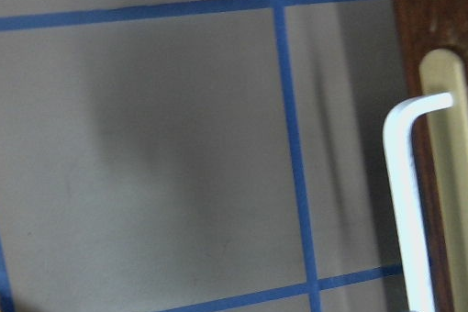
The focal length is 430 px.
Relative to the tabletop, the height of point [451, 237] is 13.8 centimeters.
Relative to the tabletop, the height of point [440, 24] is 14.9 centimeters.
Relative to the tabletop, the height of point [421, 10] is 13.7 centimeters.
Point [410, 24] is 12.7 centimeters above the tabletop.
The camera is 33.5 centimeters above the tabletop.
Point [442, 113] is 14.7 centimeters above the tabletop.
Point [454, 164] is 14.9 centimeters above the tabletop.
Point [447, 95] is 15.3 centimeters above the tabletop.
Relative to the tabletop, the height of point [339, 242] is 0.0 centimeters.
